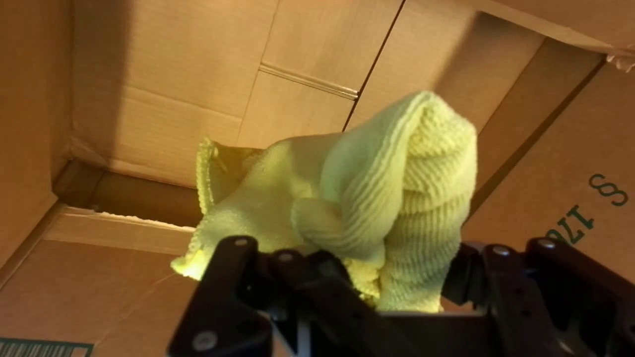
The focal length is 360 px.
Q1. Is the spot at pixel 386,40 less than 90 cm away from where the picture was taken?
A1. yes

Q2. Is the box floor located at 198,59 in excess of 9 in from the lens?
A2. yes

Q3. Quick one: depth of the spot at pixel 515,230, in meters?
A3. Somewhere near 0.385 m.

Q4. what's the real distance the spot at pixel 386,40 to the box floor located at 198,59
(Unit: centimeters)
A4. 20.4 cm or so.

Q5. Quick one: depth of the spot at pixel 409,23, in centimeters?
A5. The spot at pixel 409,23 sits about 39.8 cm away.

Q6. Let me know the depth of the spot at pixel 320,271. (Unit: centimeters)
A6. 11.4 cm from the camera.

